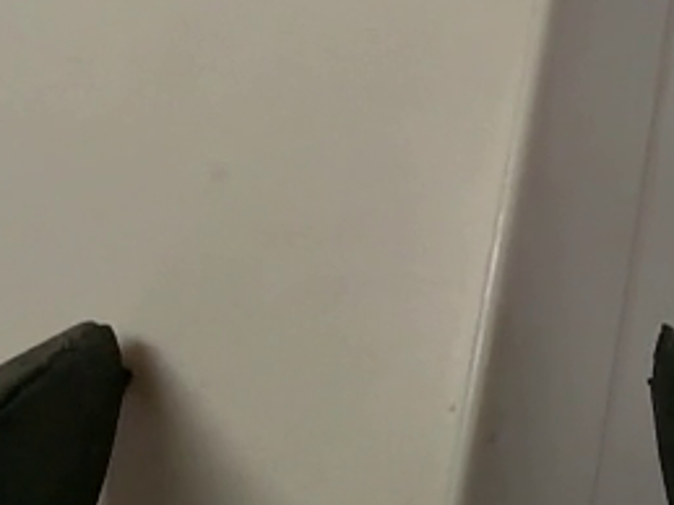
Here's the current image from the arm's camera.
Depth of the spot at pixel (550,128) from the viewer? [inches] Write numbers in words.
five inches
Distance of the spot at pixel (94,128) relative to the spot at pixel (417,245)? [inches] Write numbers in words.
two inches
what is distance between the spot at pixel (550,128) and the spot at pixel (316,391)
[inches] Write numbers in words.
two inches
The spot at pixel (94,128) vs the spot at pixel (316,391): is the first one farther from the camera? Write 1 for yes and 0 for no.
1
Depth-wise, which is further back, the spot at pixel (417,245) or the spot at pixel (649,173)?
the spot at pixel (649,173)
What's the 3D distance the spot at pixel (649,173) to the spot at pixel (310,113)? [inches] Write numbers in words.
three inches
